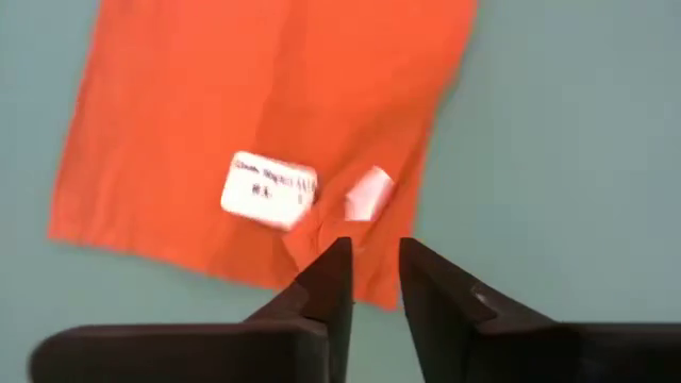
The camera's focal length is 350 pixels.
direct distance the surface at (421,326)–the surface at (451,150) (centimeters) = 18.2
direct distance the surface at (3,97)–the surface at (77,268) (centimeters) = 13.5
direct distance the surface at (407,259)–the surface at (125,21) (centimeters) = 26.9
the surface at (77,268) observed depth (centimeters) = 23.6
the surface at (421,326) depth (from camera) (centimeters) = 8.3
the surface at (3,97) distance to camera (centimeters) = 24.5
